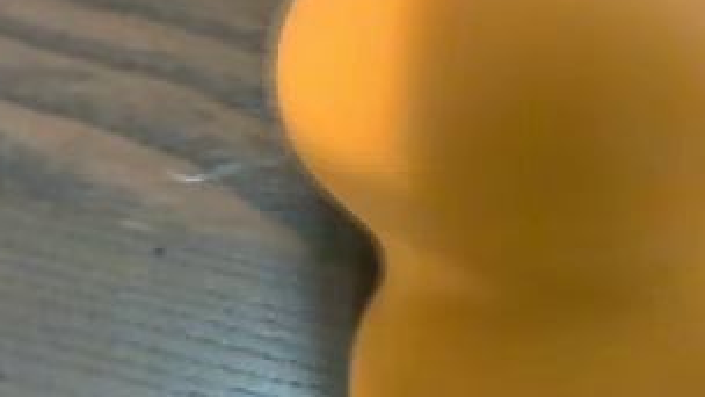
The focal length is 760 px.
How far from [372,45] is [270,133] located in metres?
0.064

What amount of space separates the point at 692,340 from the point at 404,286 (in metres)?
0.036

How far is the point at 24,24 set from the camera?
0.490ft

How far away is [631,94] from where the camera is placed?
0.073m

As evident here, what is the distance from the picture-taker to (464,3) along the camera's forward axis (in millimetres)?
75

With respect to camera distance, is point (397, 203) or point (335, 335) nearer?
point (397, 203)

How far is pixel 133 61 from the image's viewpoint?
0.147m

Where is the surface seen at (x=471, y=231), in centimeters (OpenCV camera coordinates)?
(1.4, 0.4, 8.4)

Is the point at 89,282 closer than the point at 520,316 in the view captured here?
No

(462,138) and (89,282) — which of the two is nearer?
(462,138)

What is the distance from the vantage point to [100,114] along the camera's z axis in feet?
0.485

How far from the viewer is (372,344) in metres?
0.101

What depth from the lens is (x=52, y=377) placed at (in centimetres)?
15.0

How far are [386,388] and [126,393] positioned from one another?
71mm

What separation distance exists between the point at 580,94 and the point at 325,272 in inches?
3.08

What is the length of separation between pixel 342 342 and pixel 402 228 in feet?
0.189

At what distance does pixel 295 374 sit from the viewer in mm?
144

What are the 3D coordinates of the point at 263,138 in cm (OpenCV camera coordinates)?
(-1.5, -1.1, 14.4)

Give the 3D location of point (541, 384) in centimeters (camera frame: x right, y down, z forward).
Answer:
(2.1, 2.1, 8.2)

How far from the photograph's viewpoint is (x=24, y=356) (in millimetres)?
151

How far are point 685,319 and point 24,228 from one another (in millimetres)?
120
